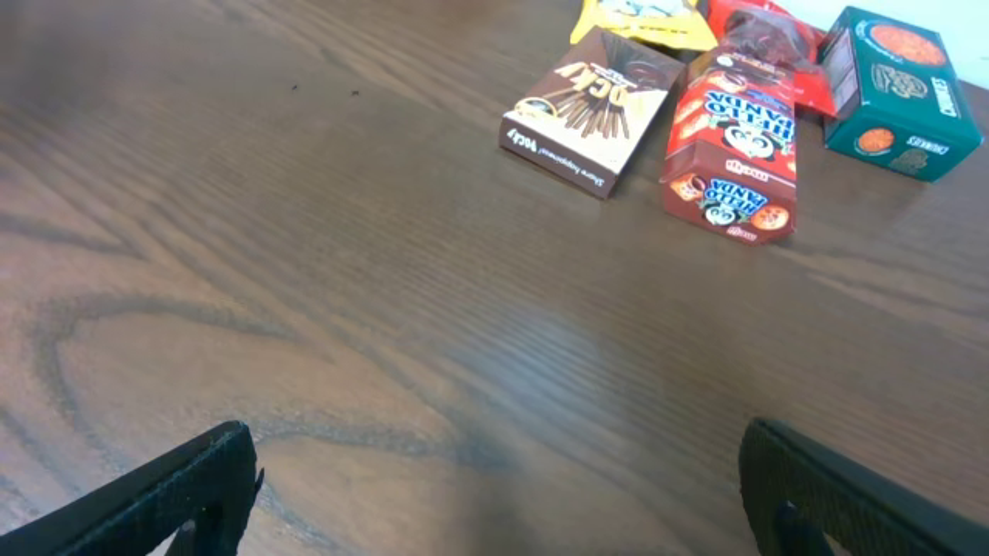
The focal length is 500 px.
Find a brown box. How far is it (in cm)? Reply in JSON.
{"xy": [595, 107], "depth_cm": 30.6}
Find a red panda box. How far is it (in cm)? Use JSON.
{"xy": [734, 139], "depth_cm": 28.2}
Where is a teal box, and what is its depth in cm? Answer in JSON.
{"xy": [906, 93], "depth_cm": 34.5}
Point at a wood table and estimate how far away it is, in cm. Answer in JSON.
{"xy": [309, 278], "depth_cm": 23.9}
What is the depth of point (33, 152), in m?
0.258
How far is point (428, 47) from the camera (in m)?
0.367
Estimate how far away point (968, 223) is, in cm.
33.9
